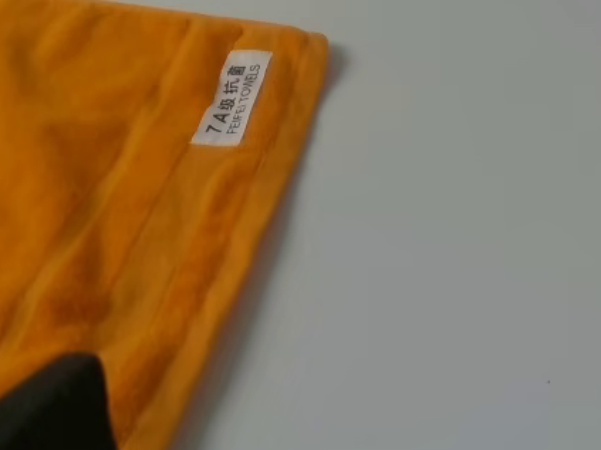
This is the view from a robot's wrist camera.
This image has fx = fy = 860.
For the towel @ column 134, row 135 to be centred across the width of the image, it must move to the right.
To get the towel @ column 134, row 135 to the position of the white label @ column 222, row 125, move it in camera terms 4.8 cm right, 0.6 cm up and 0.2 cm forward.
